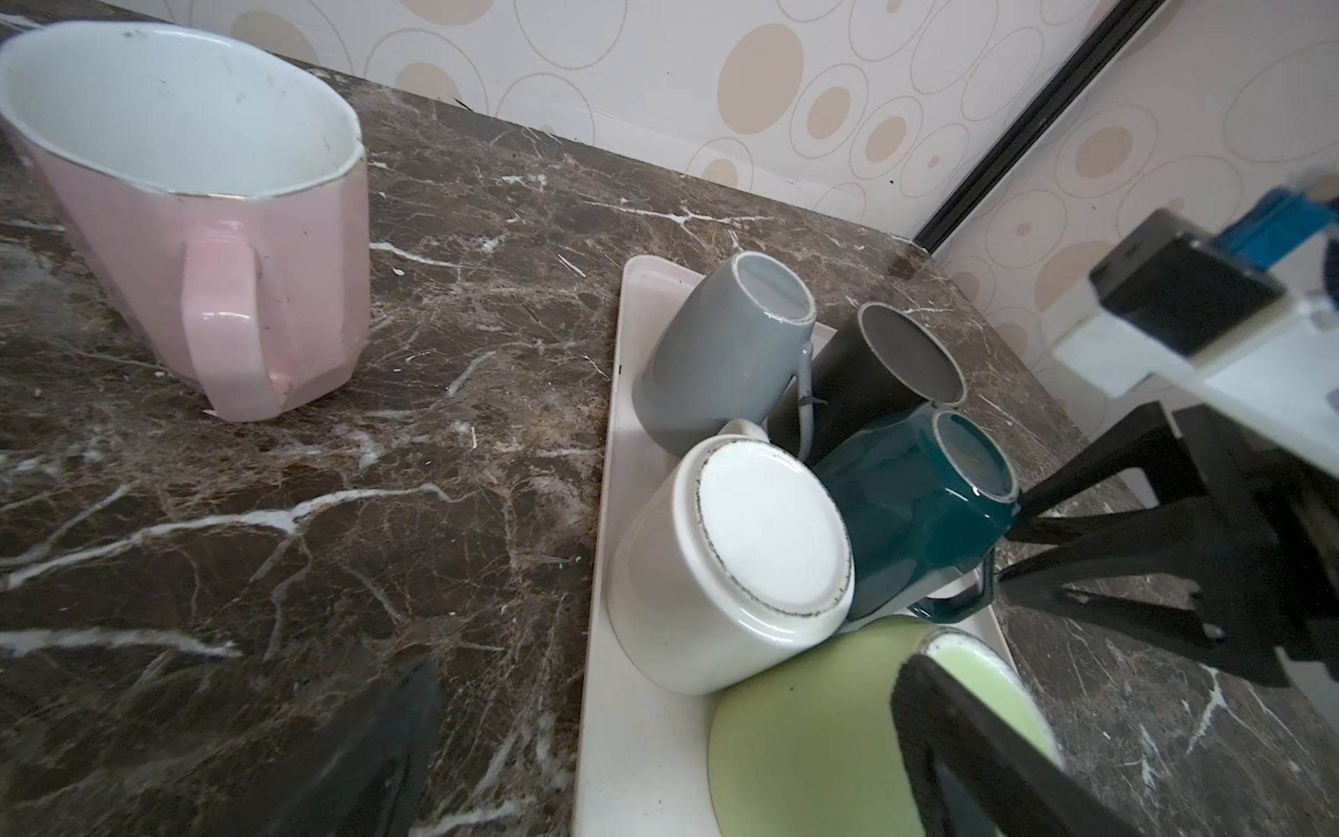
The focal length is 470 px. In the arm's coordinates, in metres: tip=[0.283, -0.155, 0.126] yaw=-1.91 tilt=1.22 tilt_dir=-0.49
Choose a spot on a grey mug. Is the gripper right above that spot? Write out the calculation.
Grey mug: at (732, 350)
Going straight down, the gripper lands at: (534, 772)
Error right in the image ~ 0.054 m
Error up in the image ~ 0.158 m
Image right, in the arm's axes = (cos(yaw), sin(yaw)) = (cos(-1.91), sin(-1.91)) = (-0.333, -0.943)
Image up, in the arm's axes = (-sin(yaw), cos(yaw)) = (0.943, -0.333)
Move = error right * image right + error up * image up = 0.054 * (-0.333, -0.943) + 0.158 * (0.943, -0.333) = (0.131, -0.104) m
Target = tip + move = (0.283, -0.155) + (0.131, -0.104) = (0.414, -0.259) m
Length of the move = sqrt(0.131**2 + (-0.104)**2) = 0.167 m
Lined up (within 0.02 m)? 0.167 >= 0.02, so no
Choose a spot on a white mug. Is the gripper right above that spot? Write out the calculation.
White mug: at (732, 570)
Going straight down, the gripper lands at: (534, 772)
Error right in the image ~ 0.041 m
Error up in the image ~ 0.045 m
Image right, in the arm's axes = (cos(yaw), sin(yaw)) = (cos(-1.91), sin(-1.91)) = (-0.333, -0.943)
Image up, in the arm's axes = (-sin(yaw), cos(yaw)) = (0.943, -0.333)
Move = error right * image right + error up * image up = 0.041 * (-0.333, -0.943) + 0.045 * (0.943, -0.333) = (0.029, -0.054) m
Target = tip + move = (0.283, -0.155) + (0.029, -0.054) = (0.312, -0.209) m
Length of the move = sqrt(0.029**2 + (-0.054)**2) = 0.061 m
Lined up (within 0.02 m)? 0.061 >= 0.02, so no
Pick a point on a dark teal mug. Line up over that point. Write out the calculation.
Dark teal mug: at (918, 478)
Going straight down, the gripper lands at: (534, 772)
Error right in the image ~ 0.130 m
Error up in the image ~ 0.094 m
Image right, in the arm's axes = (cos(yaw), sin(yaw)) = (cos(-1.91), sin(-1.91)) = (-0.333, -0.943)
Image up, in the arm's axes = (-sin(yaw), cos(yaw)) = (0.943, -0.333)
Move = error right * image right + error up * image up = 0.130 * (-0.333, -0.943) + 0.094 * (0.943, -0.333) = (0.045, -0.154) m
Target = tip + move = (0.283, -0.155) + (0.045, -0.154) = (0.328, -0.309) m
Length of the move = sqrt(0.045**2 + (-0.154)**2) = 0.160 m
Already lined up (within 0.02 m)? 0.160 >= 0.02, so no
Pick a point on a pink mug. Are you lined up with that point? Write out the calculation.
Pink mug: at (192, 149)
Going straight down, the gripper lands at: (534, 772)
Error right in the image ~ -0.172 m
Error up in the image ~ 0.161 m
Image right, in the arm's axes = (cos(yaw), sin(yaw)) = (cos(-1.91), sin(-1.91)) = (-0.333, -0.943)
Image up, in the arm's axes = (-sin(yaw), cos(yaw)) = (0.943, -0.333)
Move = error right * image right + error up * image up = -0.172 * (-0.333, -0.943) + 0.161 * (0.943, -0.333) = (0.209, 0.109) m
Target = tip + move = (0.283, -0.155) + (0.209, 0.109) = (0.492, -0.046) m
Length of the move = sqrt(0.209**2 + 0.109**2) = 0.236 m
Lined up (within 0.02 m)? 0.236 >= 0.02, so no
